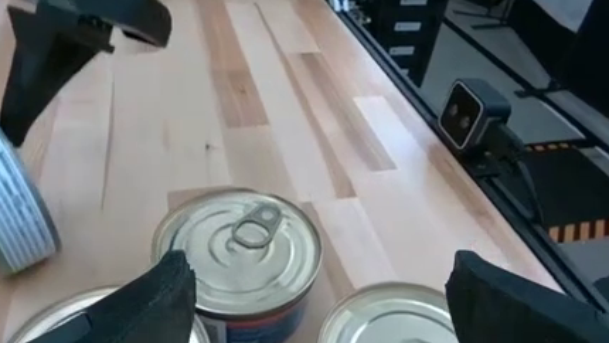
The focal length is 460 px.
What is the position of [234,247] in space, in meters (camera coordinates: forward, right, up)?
(0.234, -0.036, -0.039)

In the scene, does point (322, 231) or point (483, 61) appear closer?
point (322, 231)

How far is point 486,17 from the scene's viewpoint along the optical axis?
3.158m

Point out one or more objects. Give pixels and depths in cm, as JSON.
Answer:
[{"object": "gold-topped cans", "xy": [247, 243], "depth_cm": 23.7}]

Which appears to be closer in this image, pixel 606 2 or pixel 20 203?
pixel 20 203

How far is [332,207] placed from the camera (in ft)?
1.070

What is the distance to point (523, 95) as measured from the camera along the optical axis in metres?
2.381

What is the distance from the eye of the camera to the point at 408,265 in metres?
0.292

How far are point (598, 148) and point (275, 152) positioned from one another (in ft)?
7.003

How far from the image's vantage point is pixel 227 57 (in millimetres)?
496

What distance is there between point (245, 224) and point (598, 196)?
192.3 cm

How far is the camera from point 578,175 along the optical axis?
1.888 meters

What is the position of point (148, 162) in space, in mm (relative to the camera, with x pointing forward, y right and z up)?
(343, -119, 7)

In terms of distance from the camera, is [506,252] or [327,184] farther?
[327,184]

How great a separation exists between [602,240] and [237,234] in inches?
68.10

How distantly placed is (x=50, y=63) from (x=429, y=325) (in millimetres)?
234

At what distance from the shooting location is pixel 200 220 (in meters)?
0.245

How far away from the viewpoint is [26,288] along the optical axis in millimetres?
244
